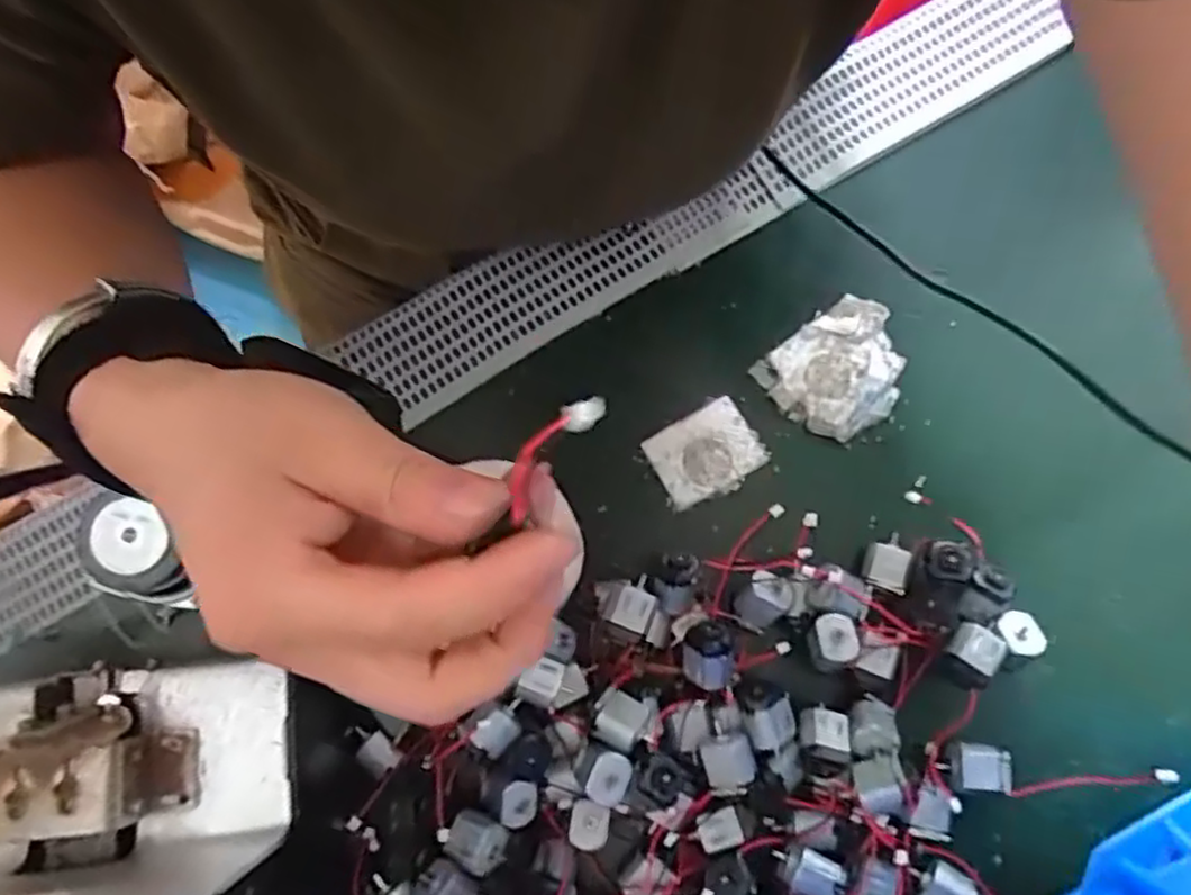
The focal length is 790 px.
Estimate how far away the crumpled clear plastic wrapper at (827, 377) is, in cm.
36.4
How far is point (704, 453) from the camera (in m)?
0.357
